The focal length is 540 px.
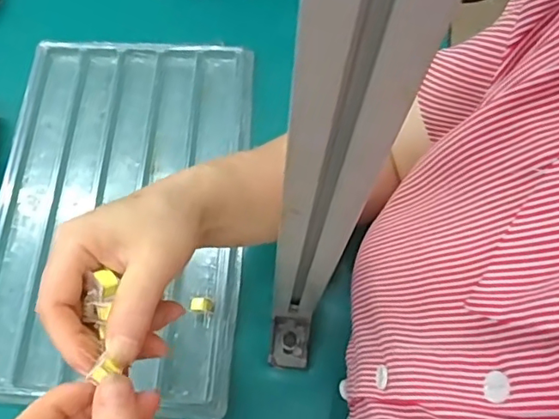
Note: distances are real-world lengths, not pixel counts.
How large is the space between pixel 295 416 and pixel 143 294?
0.691 feet

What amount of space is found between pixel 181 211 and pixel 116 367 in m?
0.087

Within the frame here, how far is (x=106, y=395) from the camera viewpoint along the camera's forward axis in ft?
0.740

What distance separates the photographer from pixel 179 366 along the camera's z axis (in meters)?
0.411

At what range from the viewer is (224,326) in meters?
0.415

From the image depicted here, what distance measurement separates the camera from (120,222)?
27.0cm

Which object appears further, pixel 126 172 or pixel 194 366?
pixel 126 172

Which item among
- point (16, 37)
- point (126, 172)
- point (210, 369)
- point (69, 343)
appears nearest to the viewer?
point (69, 343)

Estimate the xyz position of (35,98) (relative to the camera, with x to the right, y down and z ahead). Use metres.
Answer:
(-0.230, -0.105, 0.492)

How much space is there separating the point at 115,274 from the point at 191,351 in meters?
0.160

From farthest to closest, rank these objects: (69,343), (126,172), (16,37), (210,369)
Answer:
(16,37)
(126,172)
(210,369)
(69,343)

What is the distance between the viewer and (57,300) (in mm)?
255

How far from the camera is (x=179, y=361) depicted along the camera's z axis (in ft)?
1.355

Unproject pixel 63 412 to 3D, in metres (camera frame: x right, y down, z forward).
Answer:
(-0.097, 0.092, 0.240)

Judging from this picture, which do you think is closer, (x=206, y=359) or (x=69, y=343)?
(x=69, y=343)

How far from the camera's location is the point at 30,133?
1.579ft

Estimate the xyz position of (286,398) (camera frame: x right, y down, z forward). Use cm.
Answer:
(0.4, 14.3, 41.7)

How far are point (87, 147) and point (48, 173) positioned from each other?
4.1 centimetres

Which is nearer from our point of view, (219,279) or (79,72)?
(219,279)

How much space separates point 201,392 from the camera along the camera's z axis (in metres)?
0.394

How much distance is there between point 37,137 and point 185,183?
25.0cm

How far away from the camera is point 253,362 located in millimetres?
415

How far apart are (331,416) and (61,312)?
9.65 inches
